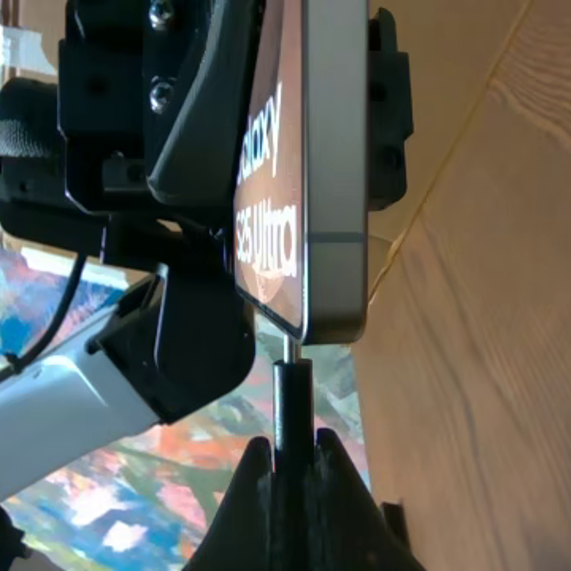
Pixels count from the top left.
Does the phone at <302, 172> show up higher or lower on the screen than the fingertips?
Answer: higher
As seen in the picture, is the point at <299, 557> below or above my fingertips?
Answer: below
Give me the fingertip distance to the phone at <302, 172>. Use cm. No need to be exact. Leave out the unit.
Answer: 6
